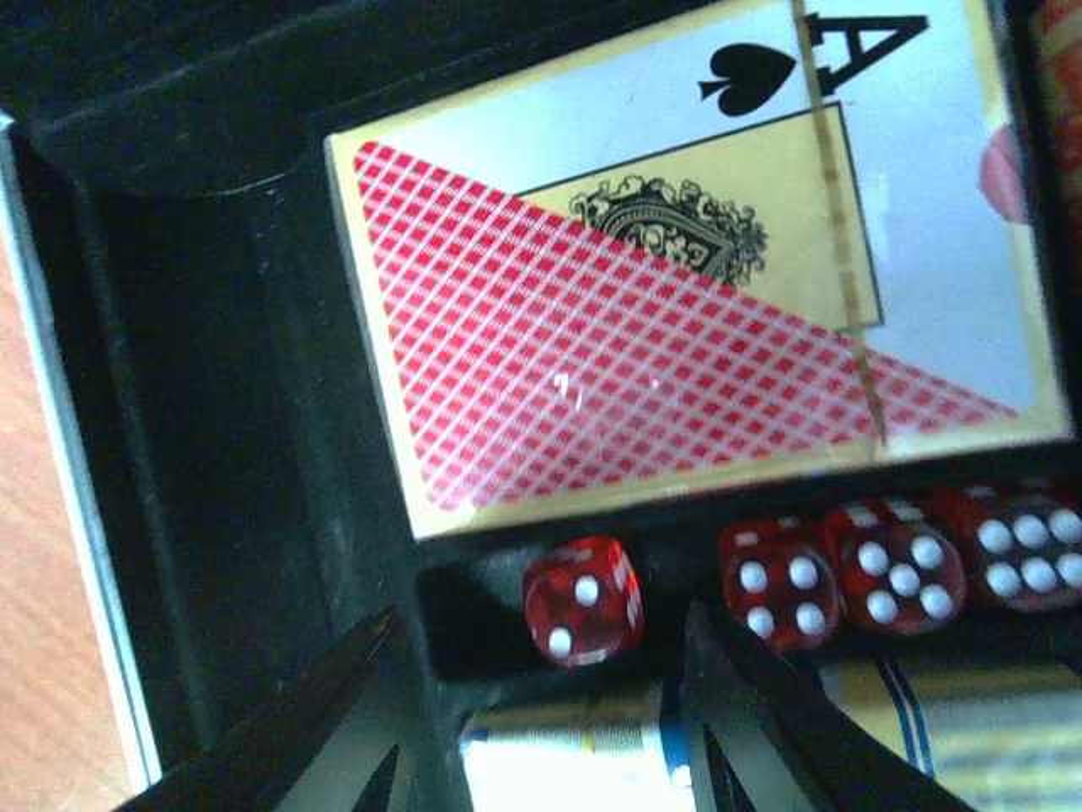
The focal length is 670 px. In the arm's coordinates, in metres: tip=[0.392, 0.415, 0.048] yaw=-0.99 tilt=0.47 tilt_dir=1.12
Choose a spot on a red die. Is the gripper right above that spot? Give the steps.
Red die: at (580, 591)
Where the gripper would land: (561, 621)
Offset right in the image ≈ 0.003 m
Offset up in the image ≈ 0.004 m
Image right, in the arm's axes = (cos(yaw), sin(yaw)) = (cos(-0.99), sin(-0.99)) = (0.549, -0.836)
Image up, in the arm's axes = (-sin(yaw), cos(yaw)) = (0.836, 0.549)
Move = offset right × image right + offset up × image up = 0.003 × (0.549, -0.836) + 0.004 × (0.836, 0.549) = (0.005, 0.000) m
New position = tip + move = (0.392, 0.415) + (0.005, 0.000) = (0.397, 0.415) m
Length of the move = √(0.005² + 0.000²) = 0.005 m
Lined up (within 0.02 m)? 0.005 < 0.02, so yes
